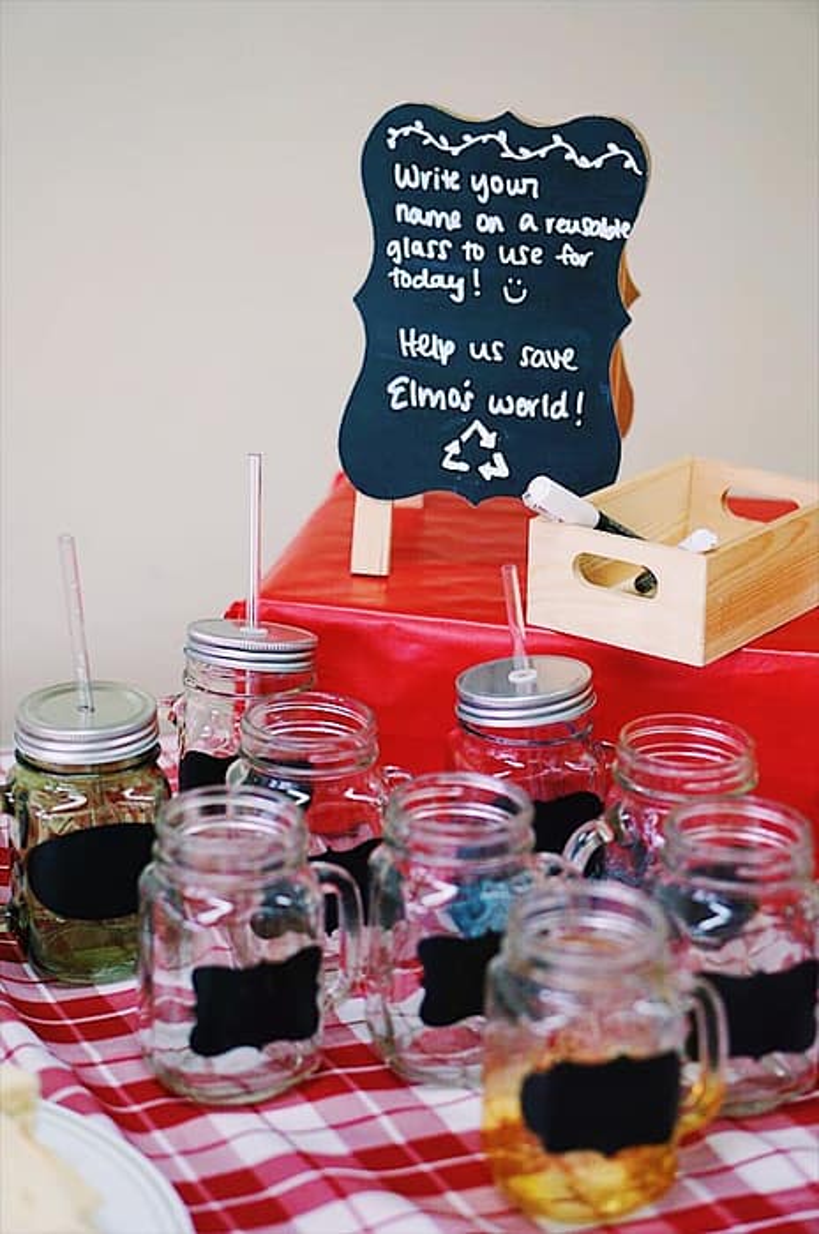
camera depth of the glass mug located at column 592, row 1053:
1.134 m.
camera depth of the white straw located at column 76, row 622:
1.375 m.
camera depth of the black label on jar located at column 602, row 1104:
1.134 m.
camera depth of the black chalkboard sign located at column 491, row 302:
1.581 m.
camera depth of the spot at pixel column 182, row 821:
1.244 m.
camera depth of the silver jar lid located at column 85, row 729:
1.320 m.
